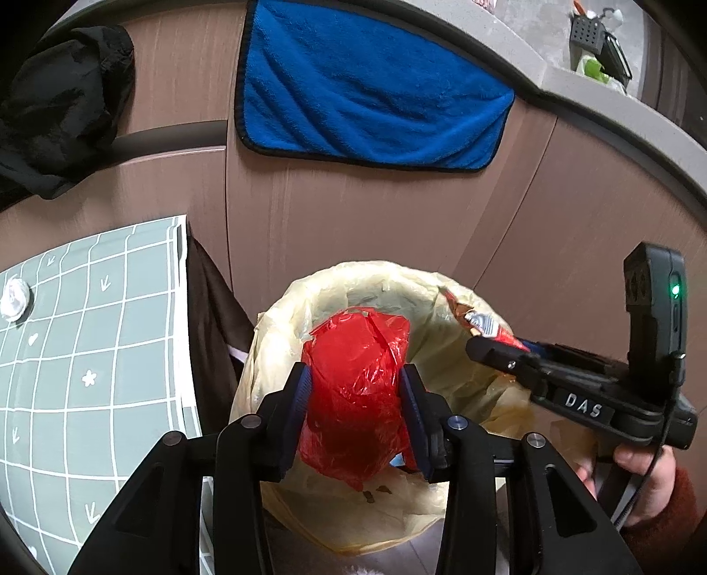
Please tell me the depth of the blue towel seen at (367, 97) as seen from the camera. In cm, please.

Approx. 22.0 centimetres.

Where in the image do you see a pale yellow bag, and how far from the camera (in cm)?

(354, 283), 25.1 centimetres

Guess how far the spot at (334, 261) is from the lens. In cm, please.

Approx. 37.5 centimetres.

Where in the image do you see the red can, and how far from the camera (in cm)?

Not in the image.

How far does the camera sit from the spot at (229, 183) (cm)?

Approx. 24.1 centimetres.

